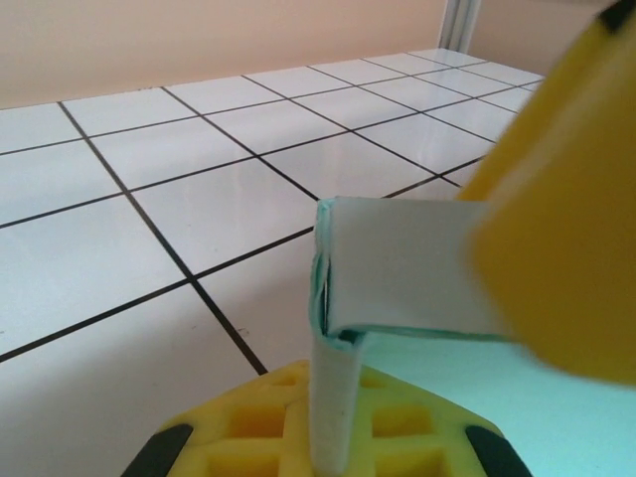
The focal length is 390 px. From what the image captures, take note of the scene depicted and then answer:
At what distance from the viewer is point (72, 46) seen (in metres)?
0.388

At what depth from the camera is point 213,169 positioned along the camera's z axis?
28.7 centimetres

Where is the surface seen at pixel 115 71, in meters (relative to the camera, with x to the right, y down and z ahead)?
(-0.216, -0.183, 0.421)

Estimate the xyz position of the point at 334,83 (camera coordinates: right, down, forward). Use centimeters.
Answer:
(2.2, -18.9, 47.3)

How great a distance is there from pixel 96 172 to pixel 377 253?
27.3 centimetres

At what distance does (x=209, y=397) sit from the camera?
0.484 ft

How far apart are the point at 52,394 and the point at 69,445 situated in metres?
0.024

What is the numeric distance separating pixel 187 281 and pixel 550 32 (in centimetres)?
67.9

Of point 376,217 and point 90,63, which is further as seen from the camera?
point 90,63

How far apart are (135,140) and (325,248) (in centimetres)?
30.6

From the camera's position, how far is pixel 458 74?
1.794 feet

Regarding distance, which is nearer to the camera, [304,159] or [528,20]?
[304,159]

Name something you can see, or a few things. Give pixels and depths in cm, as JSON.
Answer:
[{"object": "paper box", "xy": [397, 268], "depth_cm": 5.7}]

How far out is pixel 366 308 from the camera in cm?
5.1

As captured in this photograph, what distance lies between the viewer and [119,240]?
21.7 centimetres

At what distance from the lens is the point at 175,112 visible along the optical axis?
37.0cm

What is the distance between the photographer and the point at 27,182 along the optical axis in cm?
25.9

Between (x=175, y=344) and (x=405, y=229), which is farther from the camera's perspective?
(x=175, y=344)
